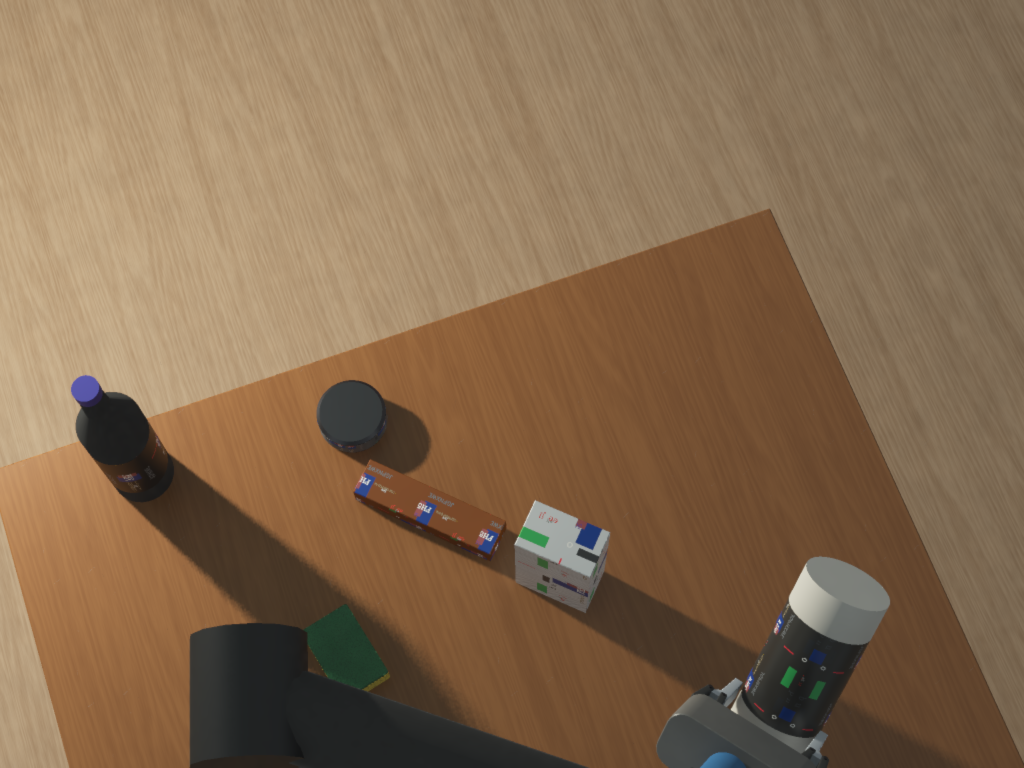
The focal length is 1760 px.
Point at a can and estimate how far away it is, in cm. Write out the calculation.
Pixel: (352, 416)
Endpoints: (340, 382), (363, 450)
Size in the image = sqrt((363 - 340)^2 + (450 - 382)^2) = 72 px
Real size: about 9.0 cm
Depth = focal length * real size / size in the image = 1760 * 9.0 / 72 = 220.0 cm
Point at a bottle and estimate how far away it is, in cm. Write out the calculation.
Pixel: (121, 441)
Endpoints: (92, 456), (145, 417)
Size in the image = sqrt((145 - 92)^2 + (456 - 417)^2) = 66 px
Real size: about 7.3 cm
Depth = focal length * real size / size in the image = 1760 * 7.3 / 66 = 194.7 cm
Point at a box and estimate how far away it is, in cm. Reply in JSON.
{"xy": [560, 556], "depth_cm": 193.9}
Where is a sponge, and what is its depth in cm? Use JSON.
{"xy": [346, 650], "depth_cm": 204.7}
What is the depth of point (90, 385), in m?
1.879
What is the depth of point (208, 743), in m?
1.451
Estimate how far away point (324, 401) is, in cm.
215.3
